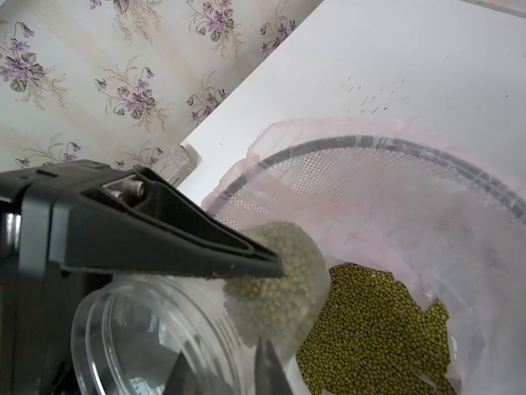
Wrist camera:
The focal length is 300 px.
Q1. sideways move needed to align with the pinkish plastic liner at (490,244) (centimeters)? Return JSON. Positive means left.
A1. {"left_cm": -14.2}

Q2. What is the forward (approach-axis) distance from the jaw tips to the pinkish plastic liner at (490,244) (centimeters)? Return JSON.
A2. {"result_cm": 7.2}

